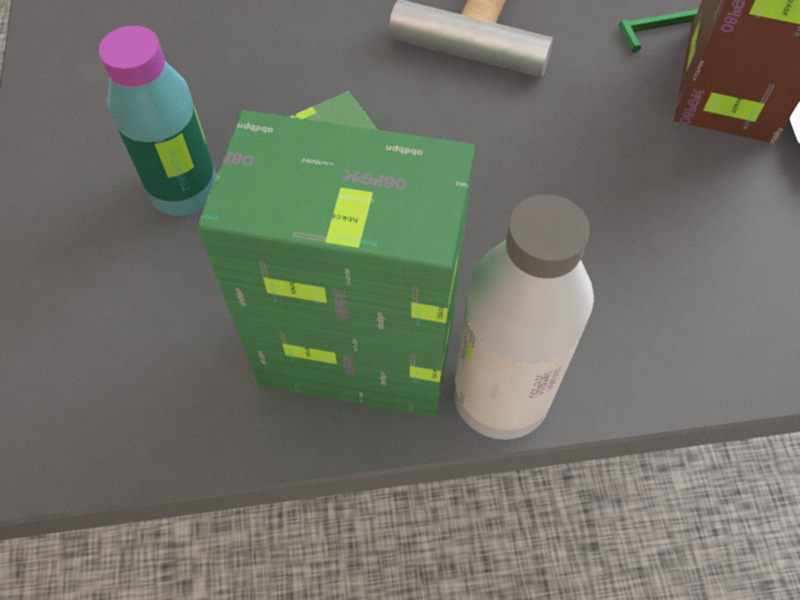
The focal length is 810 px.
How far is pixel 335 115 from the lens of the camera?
0.506 m

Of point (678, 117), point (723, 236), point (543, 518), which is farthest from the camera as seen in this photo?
point (543, 518)

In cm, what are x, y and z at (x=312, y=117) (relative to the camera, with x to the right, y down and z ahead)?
(-5.5, -11.4, 50.5)

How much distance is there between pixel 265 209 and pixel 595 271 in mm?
240

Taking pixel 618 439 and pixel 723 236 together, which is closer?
pixel 618 439

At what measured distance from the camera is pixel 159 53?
414 mm

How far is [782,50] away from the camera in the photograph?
1.539ft

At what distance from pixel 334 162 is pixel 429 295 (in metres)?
0.066

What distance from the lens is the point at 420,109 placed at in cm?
54.6

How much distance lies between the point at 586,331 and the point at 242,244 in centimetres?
22.8

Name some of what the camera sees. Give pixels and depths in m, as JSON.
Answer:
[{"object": "box", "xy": [340, 256], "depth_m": 0.310}]

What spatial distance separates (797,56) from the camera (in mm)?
470

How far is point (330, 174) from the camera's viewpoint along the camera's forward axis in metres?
0.323

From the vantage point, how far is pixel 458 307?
472 millimetres

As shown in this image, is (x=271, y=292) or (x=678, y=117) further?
(x=678, y=117)

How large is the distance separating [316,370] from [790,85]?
33.2 cm

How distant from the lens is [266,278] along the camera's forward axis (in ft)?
1.105

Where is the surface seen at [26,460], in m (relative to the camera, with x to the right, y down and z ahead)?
(-0.197, 0.085, 0.428)
